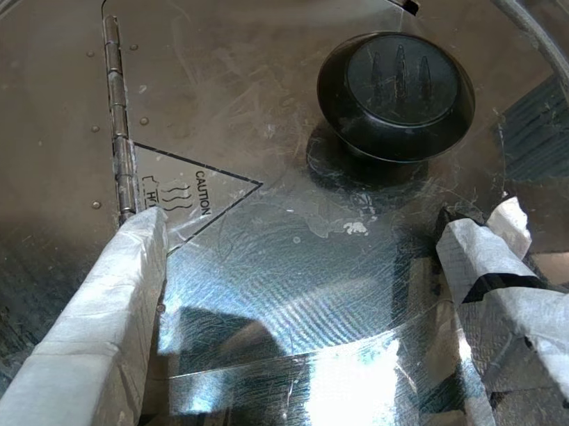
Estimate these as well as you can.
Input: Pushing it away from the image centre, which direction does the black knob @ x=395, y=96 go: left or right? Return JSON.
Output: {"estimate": "right"}
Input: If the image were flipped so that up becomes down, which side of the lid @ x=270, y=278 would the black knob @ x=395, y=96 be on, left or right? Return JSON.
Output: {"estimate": "right"}
